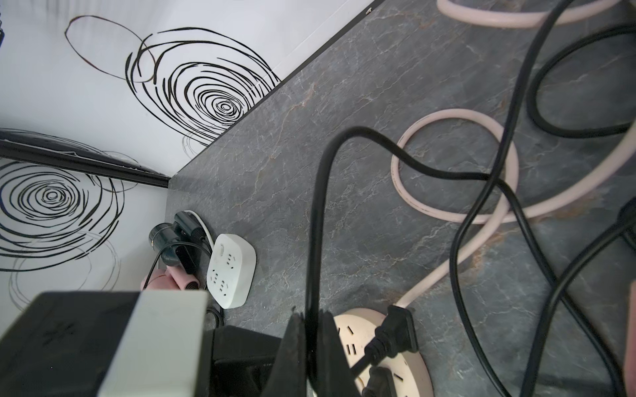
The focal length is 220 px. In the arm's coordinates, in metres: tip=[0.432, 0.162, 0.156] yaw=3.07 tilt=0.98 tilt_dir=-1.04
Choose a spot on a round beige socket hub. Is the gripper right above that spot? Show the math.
Round beige socket hub: pixel (356, 323)
Where the gripper would land: (412, 297)
Gap right in the image ≈ -0.048 m
Gap up in the image ≈ -0.024 m
Image right, in the arm's axes = (cos(yaw), sin(yaw)) = (cos(3.07), sin(3.07)) = (-0.997, 0.072)
Image up, in the arm's axes = (-sin(yaw), cos(yaw)) = (-0.072, -0.997)
Move = gap right × image right + gap up × image up = -0.048 × (-0.997, 0.072) + (-0.024) × (-0.072, -0.997) = (0.050, 0.020) m
New position = tip + move = (0.432, 0.162) + (0.050, 0.020) = (0.482, 0.182) m
Distance to move = √(0.050² + 0.020²) = 0.054 m
Lined up (within 0.02 m)? 0.054 ≥ 0.02, so no
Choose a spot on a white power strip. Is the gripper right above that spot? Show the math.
White power strip: pixel (233, 261)
Where the gripper would land: (412, 297)
Gap right in the image ≈ -0.262 m
Gap up in the image ≈ 0.031 m
Image right, in the arm's axes = (cos(yaw), sin(yaw)) = (cos(3.07), sin(3.07)) = (-0.997, 0.072)
Image up, in the arm's axes = (-sin(yaw), cos(yaw)) = (-0.072, -0.997)
Move = gap right × image right + gap up × image up = -0.262 × (-0.997, 0.072) + 0.031 × (-0.072, -0.997) = (0.259, -0.050) m
New position = tip + move = (0.432, 0.162) + (0.259, -0.050) = (0.691, 0.112) m
Distance to move = √(0.259² + (-0.050)²) = 0.264 m
Lined up (within 0.02 m)? 0.264 ≥ 0.02, so no
